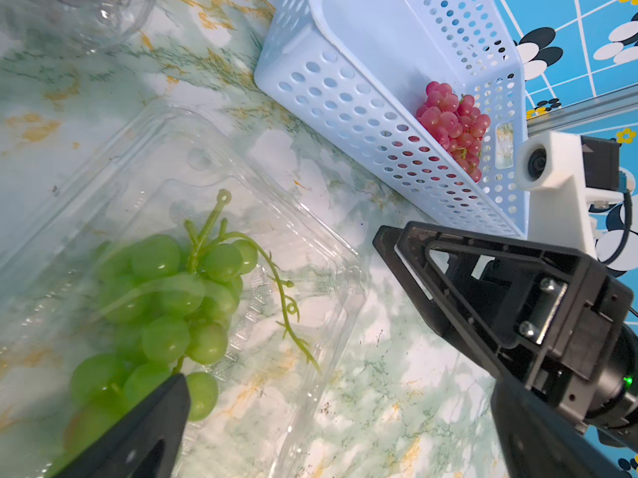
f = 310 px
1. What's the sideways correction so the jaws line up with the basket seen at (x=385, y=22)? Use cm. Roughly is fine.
Right: 6 cm.
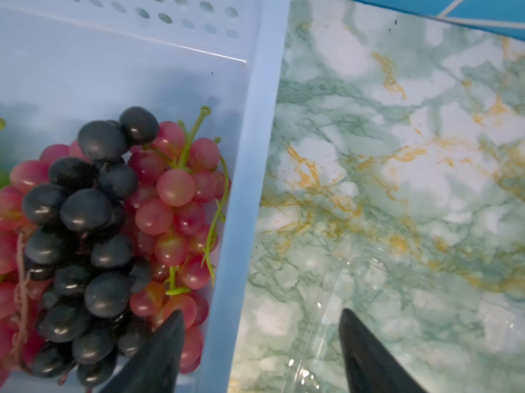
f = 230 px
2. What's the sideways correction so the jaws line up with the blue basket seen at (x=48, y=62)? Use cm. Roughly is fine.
Left: 15 cm.
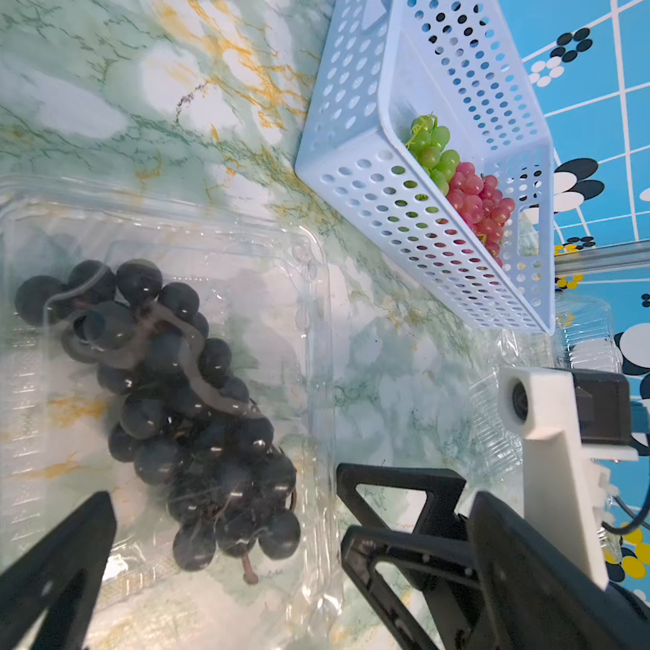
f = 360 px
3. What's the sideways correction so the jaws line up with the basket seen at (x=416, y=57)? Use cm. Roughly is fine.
Right: 14 cm.
